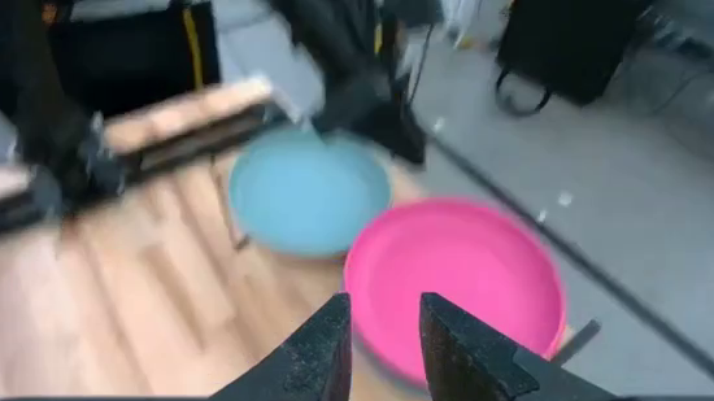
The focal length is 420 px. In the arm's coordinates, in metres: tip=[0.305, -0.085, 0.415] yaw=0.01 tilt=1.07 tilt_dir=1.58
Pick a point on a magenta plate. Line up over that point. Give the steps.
Magenta plate: pixel (458, 280)
Where the gripper would land: below the image
Offset right in the image ≈ 0.100 m
Offset up in the image ≈ 0.181 m
Image right, in the arm's axes = (cos(yaw), sin(yaw)) = (cos(0.01), sin(0.01)) = (1.000, 0.010)
Image up, in the arm's axes = (-sin(yaw), cos(yaw)) = (-0.010, 1.000)
Move = offset right * image right + offset up * image up = 0.100 * (1.000, 0.010) + 0.181 * (-0.010, 1.000) = (0.098, 0.182) m
Goal = tip + move = (0.305, -0.085) + (0.098, 0.182) = (0.403, 0.097) m
Distance to move = sqrt(0.098^2 + 0.182^2) = 0.207 m
Already lined up (within 0.02 m)? 0.207 >= 0.02, so no
